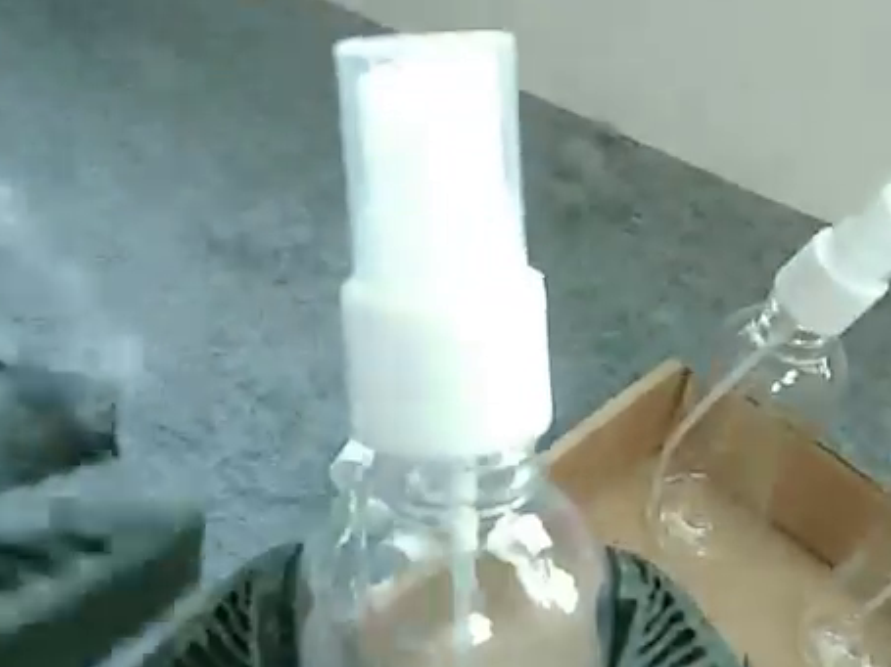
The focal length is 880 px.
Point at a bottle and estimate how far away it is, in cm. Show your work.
Position in the image: (780, 358)
Edge pixels: (726, 323), (842, 392)
Size in the image = √((842 - 726)² + (392 - 323)²) = 135 px
Actual size ≈ 3.7 cm
Depth = focal length × actual size / size in the image = 880 × 3.7 / 135 = 24.1 cm
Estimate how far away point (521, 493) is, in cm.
9.6
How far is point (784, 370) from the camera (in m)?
0.238
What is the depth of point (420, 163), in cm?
8.1
